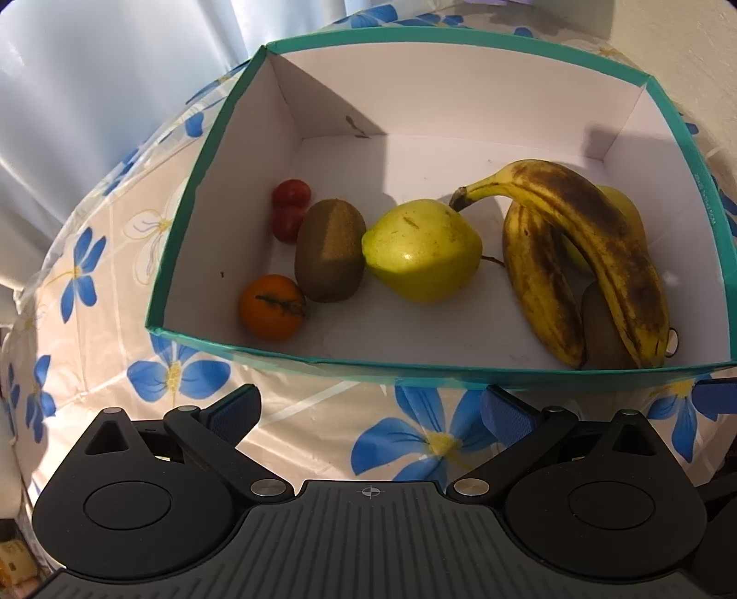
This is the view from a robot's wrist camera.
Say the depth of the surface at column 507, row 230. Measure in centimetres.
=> approx. 20.7 cm
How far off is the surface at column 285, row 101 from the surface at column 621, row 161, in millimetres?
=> approx. 280 mm
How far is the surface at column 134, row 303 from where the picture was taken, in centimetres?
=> approx. 25.8 cm
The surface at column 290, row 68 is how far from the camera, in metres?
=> approx. 0.204 m
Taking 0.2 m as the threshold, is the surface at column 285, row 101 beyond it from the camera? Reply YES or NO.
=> YES
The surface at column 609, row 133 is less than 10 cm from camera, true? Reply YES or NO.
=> NO
